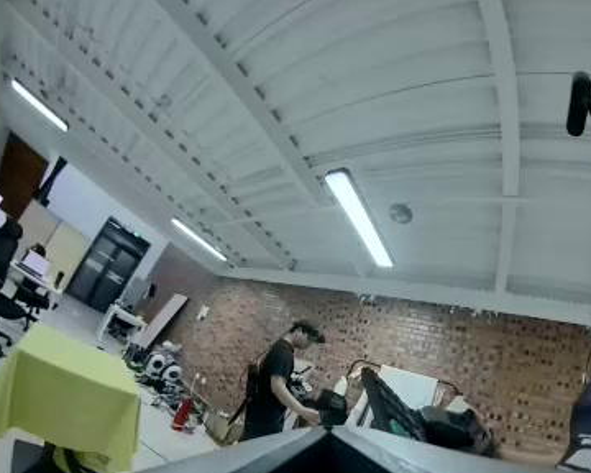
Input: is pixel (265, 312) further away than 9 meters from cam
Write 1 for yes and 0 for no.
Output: 0
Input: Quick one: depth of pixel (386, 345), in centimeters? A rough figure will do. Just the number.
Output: 251
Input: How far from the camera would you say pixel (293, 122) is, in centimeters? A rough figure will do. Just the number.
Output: 221
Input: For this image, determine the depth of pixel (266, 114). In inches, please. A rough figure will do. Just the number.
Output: 85
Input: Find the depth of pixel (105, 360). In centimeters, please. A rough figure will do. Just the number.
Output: 125
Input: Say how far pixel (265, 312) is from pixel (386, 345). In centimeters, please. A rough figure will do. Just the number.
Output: 221
